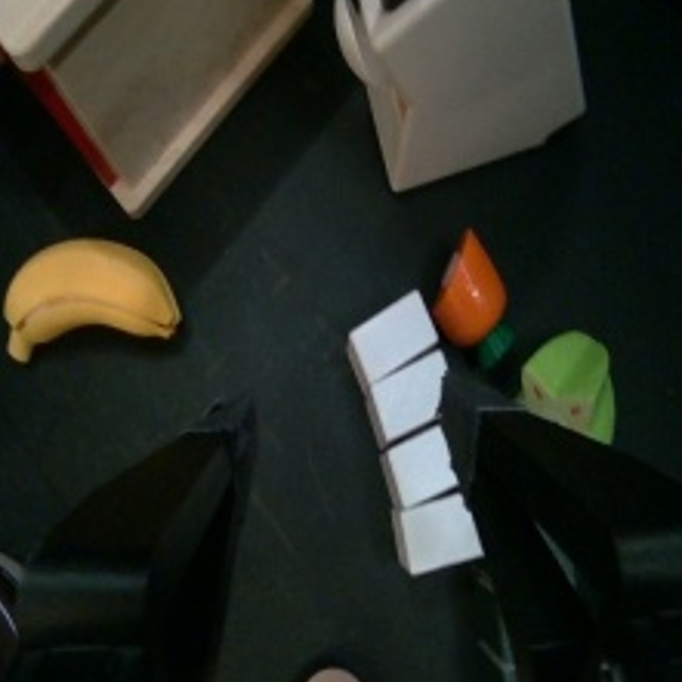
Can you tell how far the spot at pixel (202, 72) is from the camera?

25.5 centimetres

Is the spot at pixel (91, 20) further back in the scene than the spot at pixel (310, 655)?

no

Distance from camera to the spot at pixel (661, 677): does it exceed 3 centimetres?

yes

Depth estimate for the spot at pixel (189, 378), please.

26.5 centimetres

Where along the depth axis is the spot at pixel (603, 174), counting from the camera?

29.0 centimetres

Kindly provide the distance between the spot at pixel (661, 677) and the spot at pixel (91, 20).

22.3 centimetres

